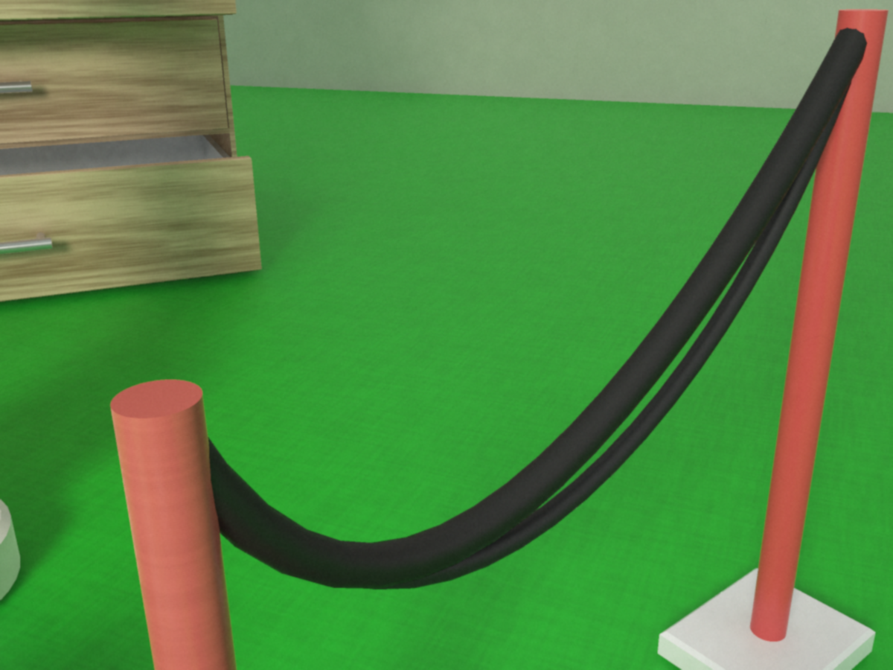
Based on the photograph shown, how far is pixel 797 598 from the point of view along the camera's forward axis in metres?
0.432

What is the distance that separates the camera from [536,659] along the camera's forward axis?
1.364 feet

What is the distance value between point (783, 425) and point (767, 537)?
55 millimetres

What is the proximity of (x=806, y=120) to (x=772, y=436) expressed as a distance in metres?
0.357

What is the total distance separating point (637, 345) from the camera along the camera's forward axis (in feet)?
2.523

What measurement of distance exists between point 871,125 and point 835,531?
5.269ft

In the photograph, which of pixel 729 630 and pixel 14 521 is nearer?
pixel 729 630

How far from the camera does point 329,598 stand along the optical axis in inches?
18.05

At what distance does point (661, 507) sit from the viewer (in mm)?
534

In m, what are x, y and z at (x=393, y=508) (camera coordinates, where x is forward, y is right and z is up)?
(0.536, -0.032, -0.104)

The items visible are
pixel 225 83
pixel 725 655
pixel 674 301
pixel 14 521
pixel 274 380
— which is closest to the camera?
pixel 674 301

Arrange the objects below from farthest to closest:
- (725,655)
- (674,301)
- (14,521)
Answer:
(14,521)
(725,655)
(674,301)

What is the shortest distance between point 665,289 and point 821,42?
143.8 cm

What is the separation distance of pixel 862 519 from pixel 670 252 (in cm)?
54.3

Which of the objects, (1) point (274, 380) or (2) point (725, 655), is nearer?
(2) point (725, 655)

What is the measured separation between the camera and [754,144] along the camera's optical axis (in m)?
1.673

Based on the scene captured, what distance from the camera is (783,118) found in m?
1.962

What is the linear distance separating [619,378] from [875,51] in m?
0.149

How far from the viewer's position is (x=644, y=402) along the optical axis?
666 mm

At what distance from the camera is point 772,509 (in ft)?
1.258

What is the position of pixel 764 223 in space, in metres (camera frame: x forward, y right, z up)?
(0.299, 0.107, 0.037)

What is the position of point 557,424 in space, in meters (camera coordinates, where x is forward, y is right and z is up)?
(0.634, 0.079, -0.064)
